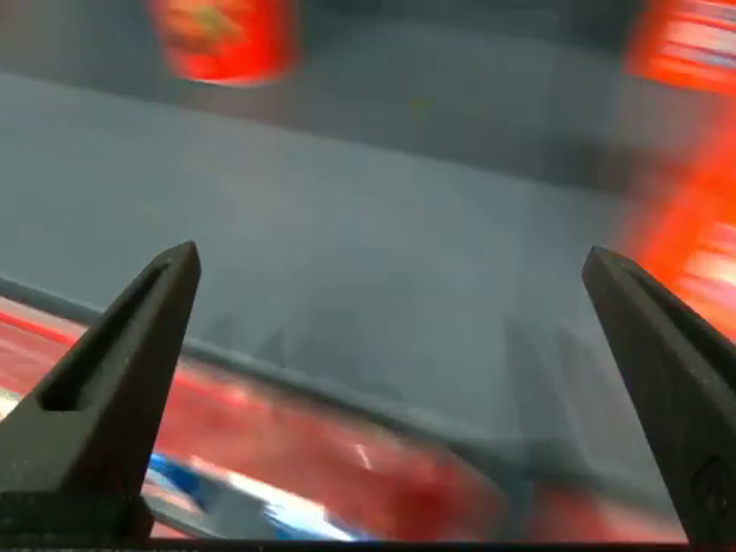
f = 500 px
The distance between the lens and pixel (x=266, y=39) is 29.2 cm.
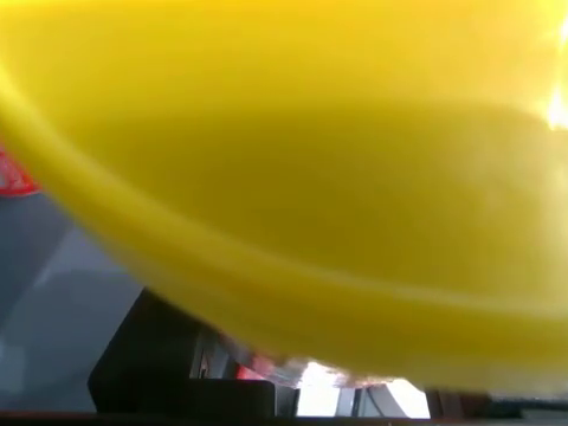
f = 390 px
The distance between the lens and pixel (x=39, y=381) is 21.0 cm.
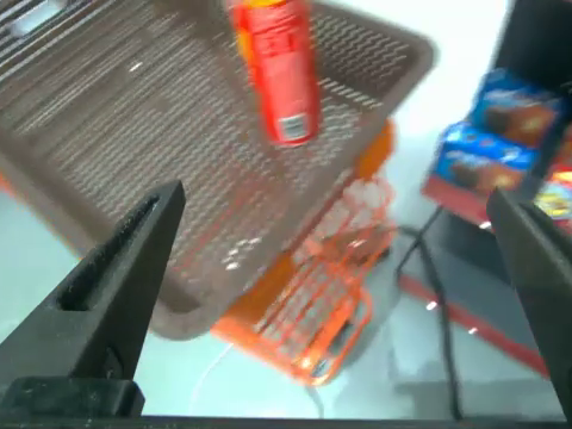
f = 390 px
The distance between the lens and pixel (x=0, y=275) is 131.8 cm.
